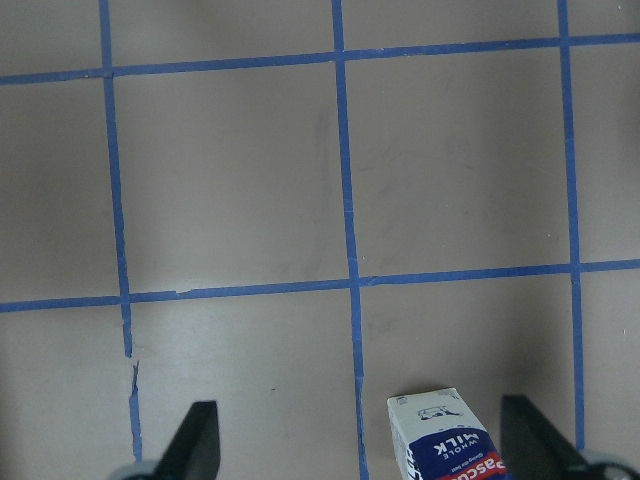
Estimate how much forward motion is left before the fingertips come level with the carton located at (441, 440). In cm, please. Around 21.1 centimeters forward.
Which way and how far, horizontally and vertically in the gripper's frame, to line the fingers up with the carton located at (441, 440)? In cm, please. The sideways and vertical offset from the gripper's axis to the carton located at (441, 440) is 8.6 centimeters to the right and 12.7 centimeters down.
